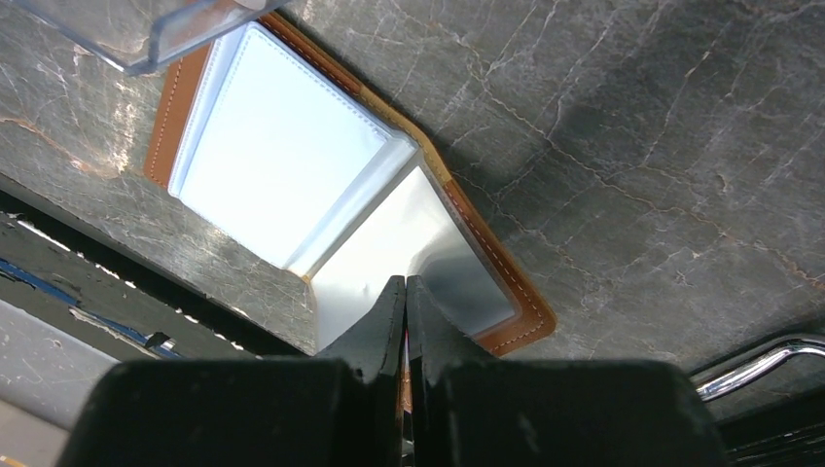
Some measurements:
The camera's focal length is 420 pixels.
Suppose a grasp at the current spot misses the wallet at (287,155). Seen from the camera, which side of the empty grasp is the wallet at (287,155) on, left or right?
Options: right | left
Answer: left
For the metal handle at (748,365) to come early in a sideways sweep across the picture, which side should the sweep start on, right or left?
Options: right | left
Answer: right
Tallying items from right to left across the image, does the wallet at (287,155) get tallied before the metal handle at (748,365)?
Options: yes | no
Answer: no
